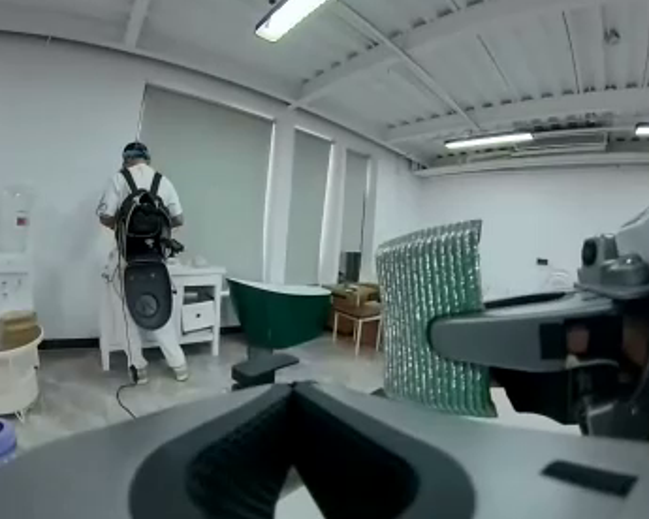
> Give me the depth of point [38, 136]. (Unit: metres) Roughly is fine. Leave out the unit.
1.50
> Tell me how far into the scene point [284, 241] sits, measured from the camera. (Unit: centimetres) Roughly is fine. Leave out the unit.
341
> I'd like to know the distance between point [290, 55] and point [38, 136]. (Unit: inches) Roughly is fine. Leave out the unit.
97
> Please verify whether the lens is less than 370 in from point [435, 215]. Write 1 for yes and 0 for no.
1
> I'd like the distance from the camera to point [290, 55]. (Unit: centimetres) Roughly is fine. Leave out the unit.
245
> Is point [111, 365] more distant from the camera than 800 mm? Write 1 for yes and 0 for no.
1
